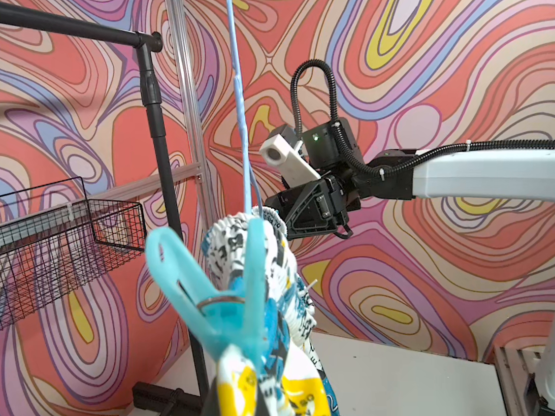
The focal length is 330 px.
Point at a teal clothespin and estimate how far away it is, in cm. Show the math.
Position in the image: (224, 317)
Endpoints: (164, 294), (265, 292)
Size in the image = sqrt((265 - 164)**2 + (294 - 292)**2) = 101 px
Physical size ~ 2.9 cm
Depth = focal length * physical size / size in the image = 330 * 2.9 / 101 = 9.5 cm
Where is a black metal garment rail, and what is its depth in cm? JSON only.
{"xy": [185, 403], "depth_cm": 69.1}
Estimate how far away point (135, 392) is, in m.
0.75
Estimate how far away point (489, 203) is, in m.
0.68
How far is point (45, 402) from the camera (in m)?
0.62
